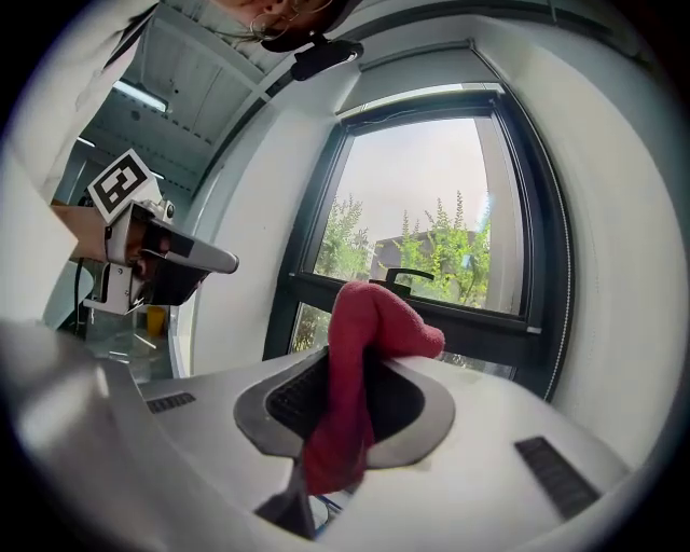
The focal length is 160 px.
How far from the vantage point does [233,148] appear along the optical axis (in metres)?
0.35

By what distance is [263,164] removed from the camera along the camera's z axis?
435 mm

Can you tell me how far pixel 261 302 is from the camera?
1.635ft

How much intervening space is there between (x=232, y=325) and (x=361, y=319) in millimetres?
497

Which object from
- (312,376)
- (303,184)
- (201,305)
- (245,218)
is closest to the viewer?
(312,376)

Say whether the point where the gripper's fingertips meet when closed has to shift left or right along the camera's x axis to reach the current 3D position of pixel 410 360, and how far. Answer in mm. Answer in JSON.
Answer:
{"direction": "right", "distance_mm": 41}

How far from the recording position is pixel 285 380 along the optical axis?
0.06 m

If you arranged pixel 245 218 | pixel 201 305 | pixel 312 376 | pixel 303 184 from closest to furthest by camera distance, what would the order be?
1. pixel 312 376
2. pixel 201 305
3. pixel 245 218
4. pixel 303 184

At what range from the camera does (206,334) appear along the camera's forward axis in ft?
1.14

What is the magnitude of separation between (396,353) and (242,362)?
1.877 ft

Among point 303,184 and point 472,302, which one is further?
point 303,184

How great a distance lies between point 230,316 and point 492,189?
90.1 centimetres

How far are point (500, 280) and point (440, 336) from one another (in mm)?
430

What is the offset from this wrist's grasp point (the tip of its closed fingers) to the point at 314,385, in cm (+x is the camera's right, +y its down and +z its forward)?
(-1.2, 1.2, -2.7)

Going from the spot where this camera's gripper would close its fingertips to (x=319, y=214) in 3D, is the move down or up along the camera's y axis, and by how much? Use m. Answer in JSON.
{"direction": "up", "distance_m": 0.278}

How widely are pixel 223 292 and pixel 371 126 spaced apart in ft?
2.88

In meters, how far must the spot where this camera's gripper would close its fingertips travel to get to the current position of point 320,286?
0.40

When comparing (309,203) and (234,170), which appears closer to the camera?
(234,170)

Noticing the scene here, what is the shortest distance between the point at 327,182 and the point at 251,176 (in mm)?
313

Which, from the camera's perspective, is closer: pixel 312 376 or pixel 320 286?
pixel 312 376

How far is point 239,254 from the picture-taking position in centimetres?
42.5

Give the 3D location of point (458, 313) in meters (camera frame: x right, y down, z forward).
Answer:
(0.229, 0.089, 0.296)

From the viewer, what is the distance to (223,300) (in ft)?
1.28

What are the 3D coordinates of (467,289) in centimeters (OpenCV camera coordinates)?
(32.4, 5.2, 38.5)

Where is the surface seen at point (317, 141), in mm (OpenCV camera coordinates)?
(-138, -573, 608)

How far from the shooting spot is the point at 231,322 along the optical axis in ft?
1.35

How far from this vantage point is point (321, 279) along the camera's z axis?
0.50 metres
